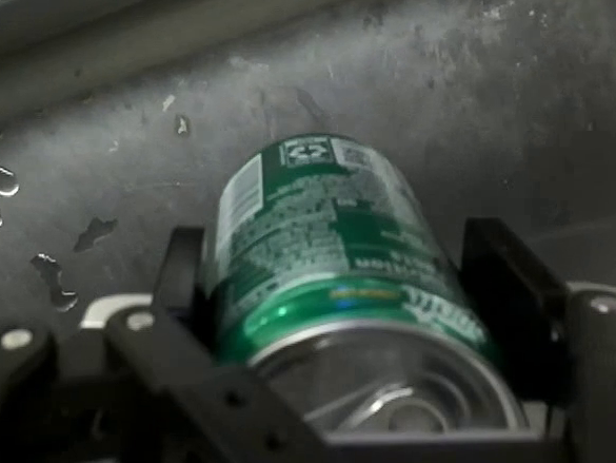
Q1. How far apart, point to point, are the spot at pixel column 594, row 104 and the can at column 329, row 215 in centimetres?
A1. roughly 23.5cm

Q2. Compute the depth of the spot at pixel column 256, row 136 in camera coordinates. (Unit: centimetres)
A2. roughly 37.1cm

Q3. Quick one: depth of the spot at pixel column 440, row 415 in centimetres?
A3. roughly 13.1cm

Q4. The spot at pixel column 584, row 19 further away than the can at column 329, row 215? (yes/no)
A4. yes

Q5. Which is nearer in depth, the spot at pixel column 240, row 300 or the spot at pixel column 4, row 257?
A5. the spot at pixel column 240, row 300

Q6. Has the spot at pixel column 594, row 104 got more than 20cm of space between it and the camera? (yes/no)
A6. yes

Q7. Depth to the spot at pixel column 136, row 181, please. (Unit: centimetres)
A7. roughly 38.0cm

